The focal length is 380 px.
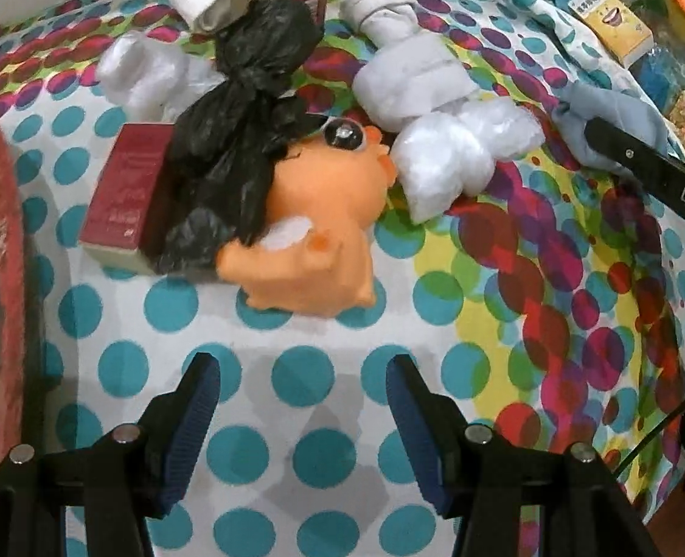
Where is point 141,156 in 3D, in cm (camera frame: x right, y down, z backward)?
(-8.1, -4.9, -13.0)

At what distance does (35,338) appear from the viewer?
0.12 metres

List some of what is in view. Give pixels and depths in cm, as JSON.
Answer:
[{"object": "dark red box", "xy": [126, 193], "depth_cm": 12.4}, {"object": "orange rubber toy", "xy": [308, 230], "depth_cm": 11.0}, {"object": "dotted tablecloth", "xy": [308, 449], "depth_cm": 13.3}, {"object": "black plastic bag", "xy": [241, 108], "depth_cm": 13.4}]

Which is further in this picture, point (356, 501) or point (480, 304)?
point (480, 304)

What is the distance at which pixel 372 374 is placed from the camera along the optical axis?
0.14 m

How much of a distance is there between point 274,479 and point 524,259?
15.2cm

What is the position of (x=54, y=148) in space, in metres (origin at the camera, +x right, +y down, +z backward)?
(-0.161, -0.072, -0.155)

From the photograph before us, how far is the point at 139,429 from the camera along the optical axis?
0.07 m

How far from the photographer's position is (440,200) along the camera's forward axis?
5.99 inches

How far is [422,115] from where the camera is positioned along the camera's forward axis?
152mm

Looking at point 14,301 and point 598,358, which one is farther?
point 598,358

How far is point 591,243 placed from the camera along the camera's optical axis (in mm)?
184

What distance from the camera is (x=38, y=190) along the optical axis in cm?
14.6

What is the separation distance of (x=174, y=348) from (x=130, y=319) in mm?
24

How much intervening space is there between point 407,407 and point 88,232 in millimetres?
126

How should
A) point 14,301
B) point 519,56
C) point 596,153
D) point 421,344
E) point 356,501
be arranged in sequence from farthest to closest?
point 519,56
point 596,153
point 421,344
point 356,501
point 14,301

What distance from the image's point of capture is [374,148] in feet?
0.45

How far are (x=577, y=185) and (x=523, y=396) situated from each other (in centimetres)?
13.5
